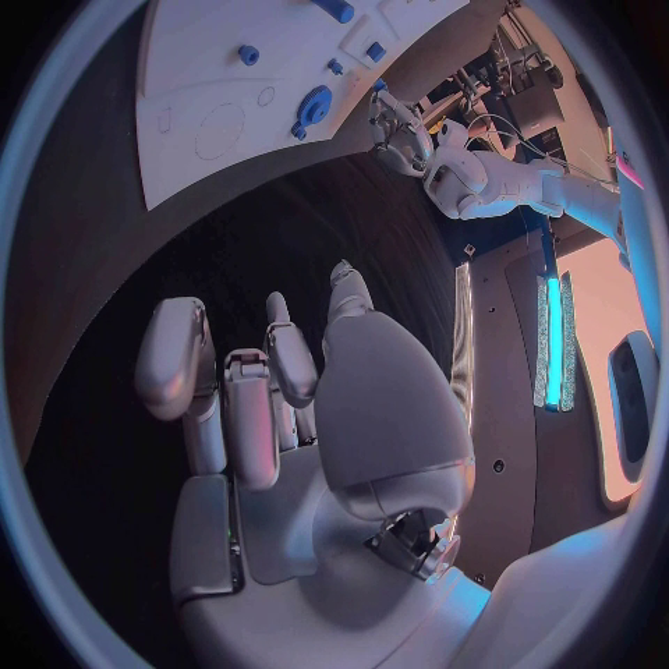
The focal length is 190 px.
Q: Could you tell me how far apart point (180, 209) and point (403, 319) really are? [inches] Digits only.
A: 43.2
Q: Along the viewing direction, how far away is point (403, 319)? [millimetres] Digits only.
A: 1071
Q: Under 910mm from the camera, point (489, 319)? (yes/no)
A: no
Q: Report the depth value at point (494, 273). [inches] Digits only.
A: 79.0
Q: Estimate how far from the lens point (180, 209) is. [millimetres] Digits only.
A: 182
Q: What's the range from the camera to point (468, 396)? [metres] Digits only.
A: 1.352
